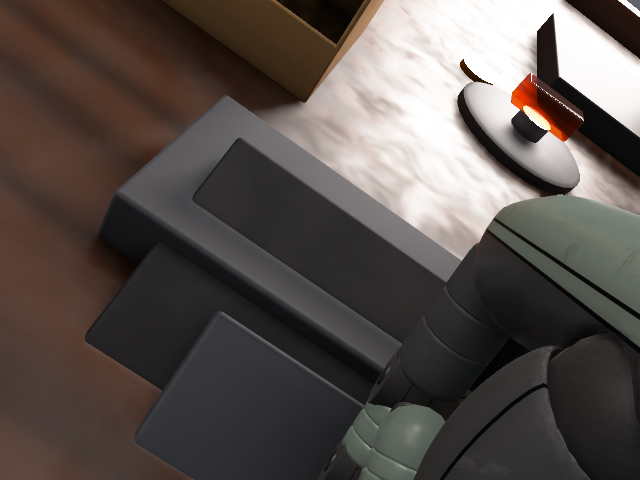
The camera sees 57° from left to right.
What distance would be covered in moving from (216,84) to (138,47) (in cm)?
4.2

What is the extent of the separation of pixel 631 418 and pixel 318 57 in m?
0.280

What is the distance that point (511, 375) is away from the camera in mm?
94

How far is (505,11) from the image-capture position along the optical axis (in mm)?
753

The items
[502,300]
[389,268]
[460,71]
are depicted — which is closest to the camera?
[502,300]

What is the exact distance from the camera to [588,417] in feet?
0.268

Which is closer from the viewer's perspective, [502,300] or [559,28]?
[502,300]

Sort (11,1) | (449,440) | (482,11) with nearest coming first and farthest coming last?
(449,440) → (11,1) → (482,11)

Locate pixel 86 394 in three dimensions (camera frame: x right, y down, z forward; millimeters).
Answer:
(-68, 45, 174)

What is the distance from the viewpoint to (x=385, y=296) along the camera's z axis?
0.224 meters

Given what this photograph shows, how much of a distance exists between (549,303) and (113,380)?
13.2 centimetres

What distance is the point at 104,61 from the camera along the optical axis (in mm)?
275

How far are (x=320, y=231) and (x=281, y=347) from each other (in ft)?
0.153

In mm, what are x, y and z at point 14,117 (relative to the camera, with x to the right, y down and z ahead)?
(-117, -47, 226)

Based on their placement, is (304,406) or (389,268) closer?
(304,406)

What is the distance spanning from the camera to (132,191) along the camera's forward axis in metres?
0.198

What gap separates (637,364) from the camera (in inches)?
3.13

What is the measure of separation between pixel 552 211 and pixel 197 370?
4.54 inches

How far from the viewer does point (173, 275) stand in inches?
7.85

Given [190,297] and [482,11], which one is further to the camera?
[482,11]

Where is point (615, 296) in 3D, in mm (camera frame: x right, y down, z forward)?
(45, 9, 90)

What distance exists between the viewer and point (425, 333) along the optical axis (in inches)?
6.31

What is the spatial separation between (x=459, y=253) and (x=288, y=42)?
0.150 metres
